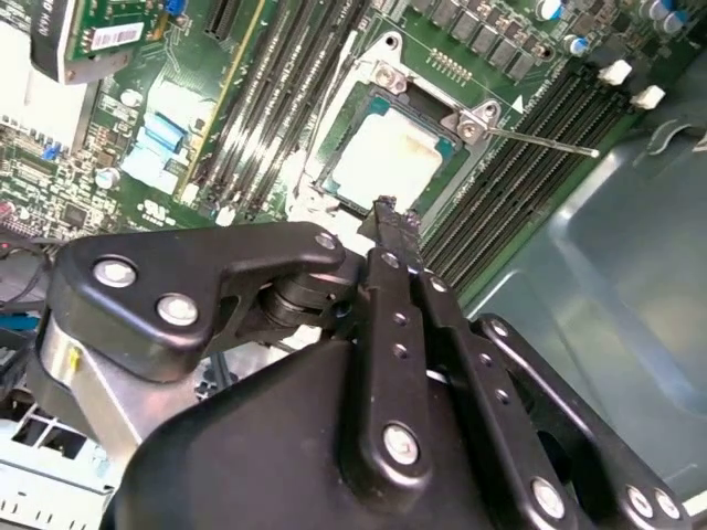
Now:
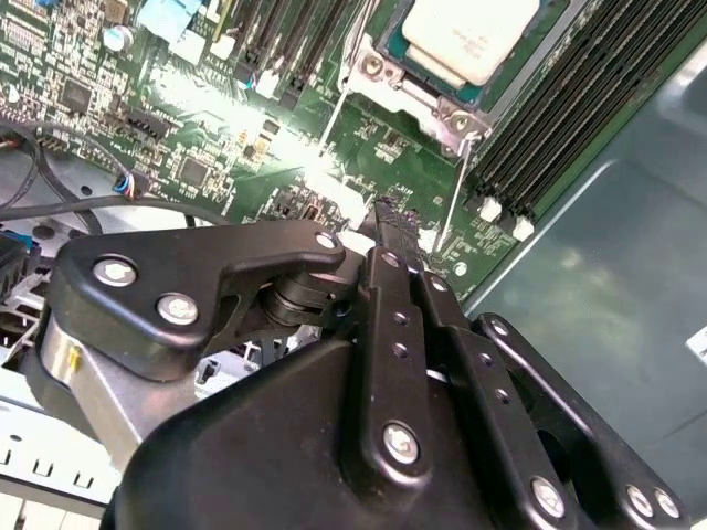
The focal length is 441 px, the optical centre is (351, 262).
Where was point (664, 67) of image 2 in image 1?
[553, 200]
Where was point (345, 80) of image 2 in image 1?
[291, 207]
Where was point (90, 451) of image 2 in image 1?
[84, 501]
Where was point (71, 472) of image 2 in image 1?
[67, 520]
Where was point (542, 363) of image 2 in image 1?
on the gripper
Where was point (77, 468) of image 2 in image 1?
[73, 517]
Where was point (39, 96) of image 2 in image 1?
[44, 215]
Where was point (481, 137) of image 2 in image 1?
hidden
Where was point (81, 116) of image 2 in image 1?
[78, 229]
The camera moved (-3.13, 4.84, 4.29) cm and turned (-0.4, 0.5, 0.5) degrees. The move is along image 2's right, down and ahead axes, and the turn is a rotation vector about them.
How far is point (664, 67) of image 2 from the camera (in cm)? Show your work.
In image 1: (553, 200)
Lens distortion: small
Without the rotation = (553, 200) rotated by (0.4, -0.5, -0.5) degrees = (548, 195)
Parallax in y = 195 - 67 = 128 px
Pixels from centre = 195 - 262 = -67 px
Depth = (focal length * move down - pixels from centre * move ahead) / parallax = (441 * 4.84 - (-67) * 4.29) / 128 = (2134.44 - (-287.43)) / 128 = 2421.87 / 128 = 18.9 cm
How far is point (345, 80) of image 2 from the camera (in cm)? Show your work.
In image 1: (291, 207)
Lens distortion: small
Without the rotation = (291, 207) rotated by (0.4, -0.5, -0.5) degrees = (287, 204)
Parallax in y = 204 - 80 = 124 px
Pixels from centre = 204 - 262 = -58 px
Depth = (focal length * move down - pixels from centre * move ahead) / parallax = (441 * 4.84 - (-58) * 4.29) / 124 = (2134.44 - (-248.82)) / 124 = 2383.26 / 124 = 19.2 cm
